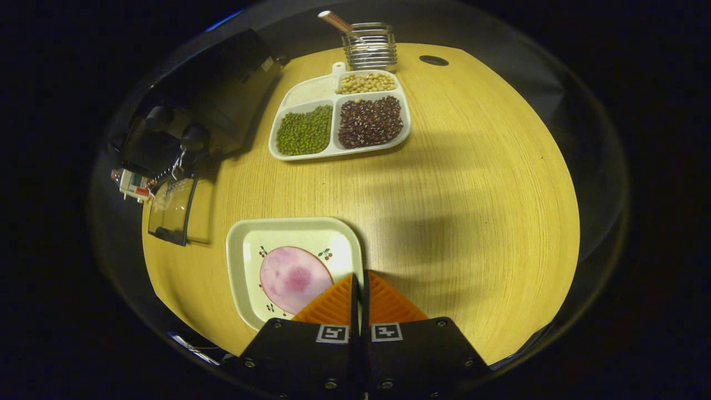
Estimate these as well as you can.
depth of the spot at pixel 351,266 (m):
0.14
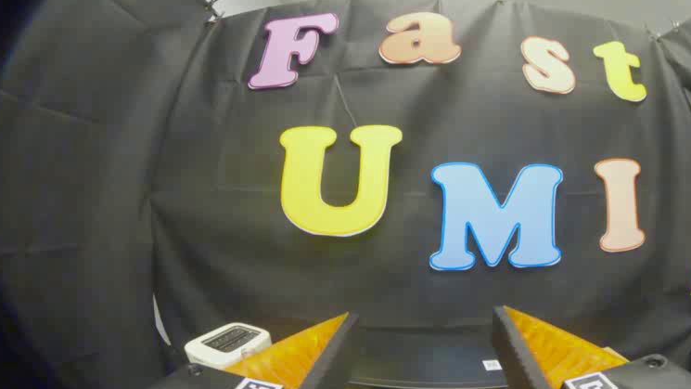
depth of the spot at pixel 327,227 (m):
0.81
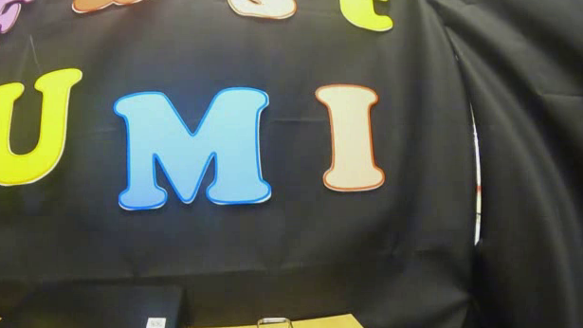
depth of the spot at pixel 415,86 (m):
0.80
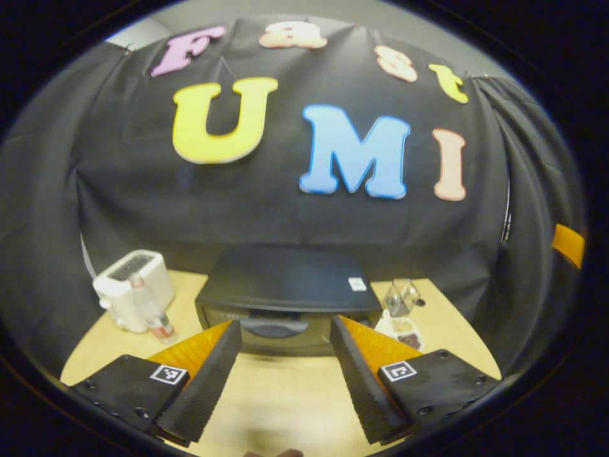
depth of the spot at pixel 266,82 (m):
0.51
